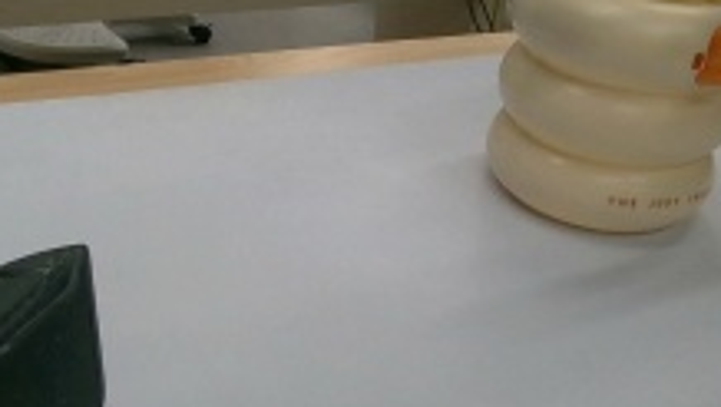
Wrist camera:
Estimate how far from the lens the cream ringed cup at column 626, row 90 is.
Roughly 284 millimeters
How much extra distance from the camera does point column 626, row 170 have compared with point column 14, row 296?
Roughly 220 millimeters
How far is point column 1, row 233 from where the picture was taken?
Roughly 282 millimeters
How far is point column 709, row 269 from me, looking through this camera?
Roughly 297 millimeters
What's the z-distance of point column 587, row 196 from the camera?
Roughly 303 millimeters
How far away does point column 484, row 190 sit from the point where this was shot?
Roughly 340 millimeters
